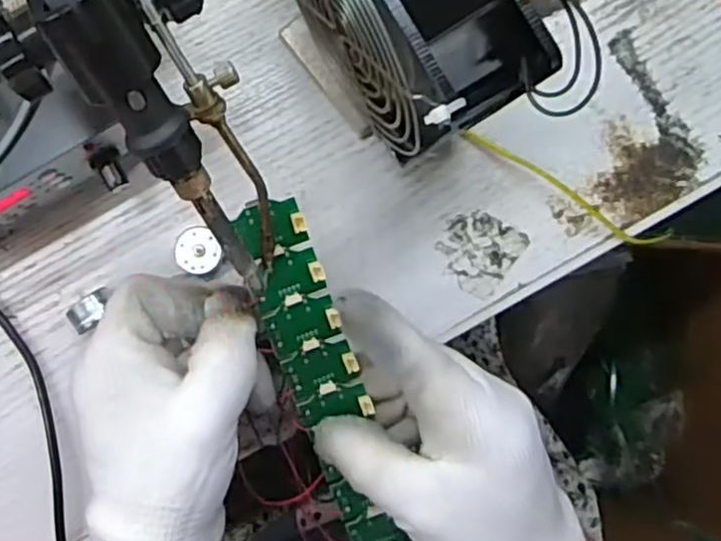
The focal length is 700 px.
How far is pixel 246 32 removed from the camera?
0.344m

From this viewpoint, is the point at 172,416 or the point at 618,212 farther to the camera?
the point at 618,212

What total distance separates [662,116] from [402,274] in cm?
14.9

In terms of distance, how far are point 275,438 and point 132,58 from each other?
0.647 feet

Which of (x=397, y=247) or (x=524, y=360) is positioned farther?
(x=524, y=360)

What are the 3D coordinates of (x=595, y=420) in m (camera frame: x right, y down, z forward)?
(0.294, 0.193, 0.972)

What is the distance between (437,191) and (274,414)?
13.5 centimetres

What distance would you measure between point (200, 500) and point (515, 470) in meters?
0.121

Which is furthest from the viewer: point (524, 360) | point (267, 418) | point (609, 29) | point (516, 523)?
point (524, 360)

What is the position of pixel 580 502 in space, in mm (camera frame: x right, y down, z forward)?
(157, 171, 555)

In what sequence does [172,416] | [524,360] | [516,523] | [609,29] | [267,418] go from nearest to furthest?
1. [172,416]
2. [516,523]
3. [267,418]
4. [609,29]
5. [524,360]

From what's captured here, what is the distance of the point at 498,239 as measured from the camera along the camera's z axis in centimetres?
36.0

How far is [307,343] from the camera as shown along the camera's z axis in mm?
293

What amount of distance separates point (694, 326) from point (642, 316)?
5.8cm

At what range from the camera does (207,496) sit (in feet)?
0.865

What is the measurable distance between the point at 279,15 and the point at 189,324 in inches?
6.71

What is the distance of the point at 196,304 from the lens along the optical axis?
0.885ft

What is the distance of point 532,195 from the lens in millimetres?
363

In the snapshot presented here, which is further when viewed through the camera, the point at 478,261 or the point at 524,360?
the point at 524,360

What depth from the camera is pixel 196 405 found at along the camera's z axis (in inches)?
10.05

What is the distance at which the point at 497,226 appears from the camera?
360mm

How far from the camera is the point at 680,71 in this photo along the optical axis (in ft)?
1.212

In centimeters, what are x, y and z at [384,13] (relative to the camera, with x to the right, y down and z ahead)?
(0.7, -8.3, 22.7)
